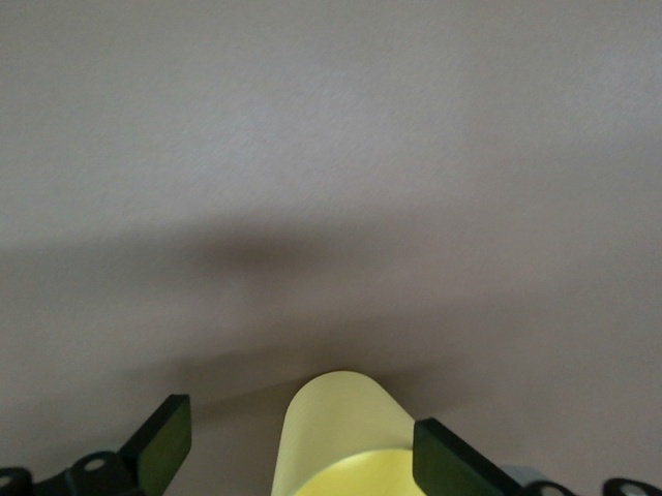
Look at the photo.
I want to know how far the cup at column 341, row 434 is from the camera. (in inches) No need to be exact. 6 inches.
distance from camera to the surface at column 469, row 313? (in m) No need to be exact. 0.21 metres.
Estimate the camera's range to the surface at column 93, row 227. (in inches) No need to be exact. 7 inches.
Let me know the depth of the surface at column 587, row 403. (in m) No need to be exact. 0.23 metres.
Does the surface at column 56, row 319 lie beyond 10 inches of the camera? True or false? False.
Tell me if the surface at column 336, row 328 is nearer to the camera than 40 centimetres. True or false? True.
